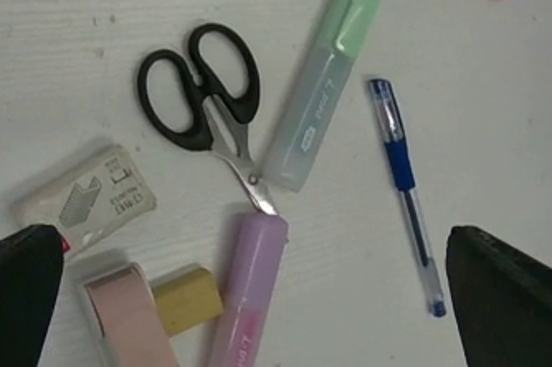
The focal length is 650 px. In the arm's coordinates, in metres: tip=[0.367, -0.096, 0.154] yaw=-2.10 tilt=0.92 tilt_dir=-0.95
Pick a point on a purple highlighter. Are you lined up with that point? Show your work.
Purple highlighter: pixel (240, 334)
Going straight down, the gripper lands at: (107, 186)
Offset right in the picture ≈ 0.061 m
Offset up in the picture ≈ -0.075 m
Picture right, in the arm's axes = (cos(yaw), sin(yaw)) = (cos(-2.10), sin(-2.10)) = (-0.505, -0.863)
Picture up, in the arm's axes = (-sin(yaw), cos(yaw)) = (0.863, -0.505)
Move = offset right · picture right + offset up · picture up = 0.061 · (-0.505, -0.863) + (-0.075) · (0.863, -0.505) = (-0.096, -0.015) m
New position = tip + move = (0.367, -0.096) + (-0.096, -0.015) = (0.271, -0.111) m
Distance to move = √((-0.096)² + (-0.015)²) = 0.097 m
Lined up (within 0.02 m)? 0.097 ≥ 0.02, so no
